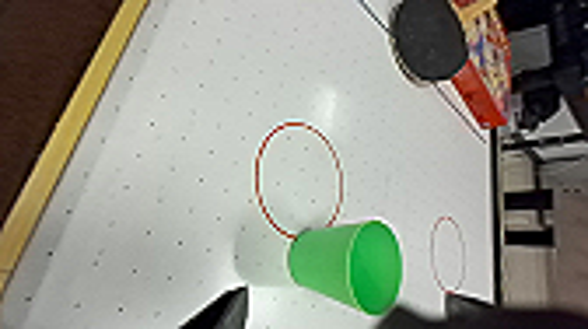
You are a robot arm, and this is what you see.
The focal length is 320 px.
### the green cup, width
No need to be exact.
59 millimeters

### how big is the green cup lengthwise
No need to be exact.
102 millimeters

### Who is nearer to the camera, the black bowl or the green cup?
The green cup

